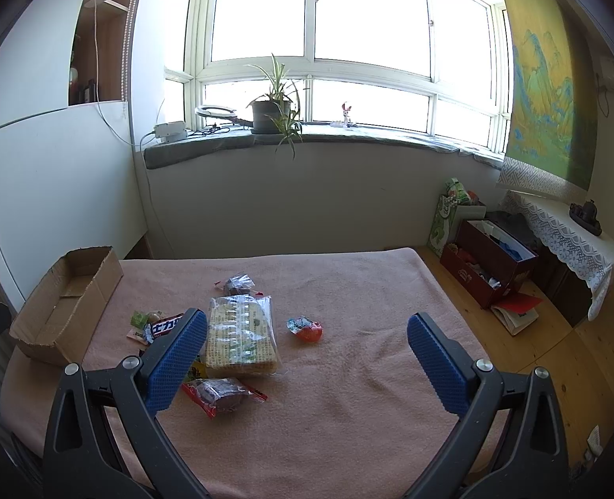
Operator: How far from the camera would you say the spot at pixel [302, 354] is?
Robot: about 11.0 inches
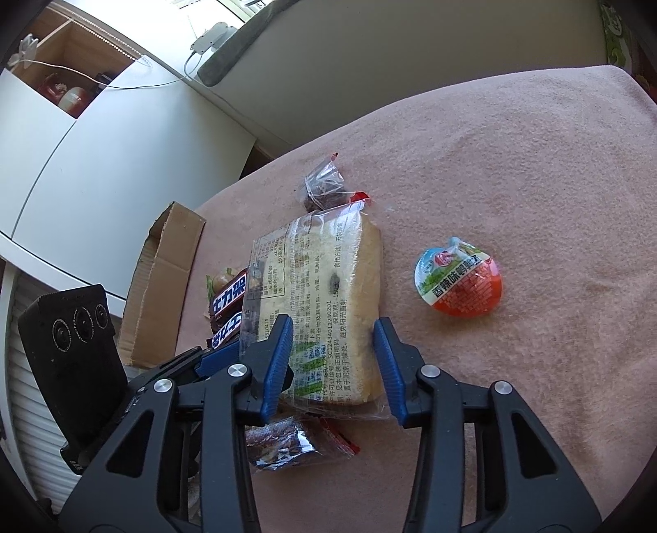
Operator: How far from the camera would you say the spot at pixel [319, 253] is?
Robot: about 5.4 inches
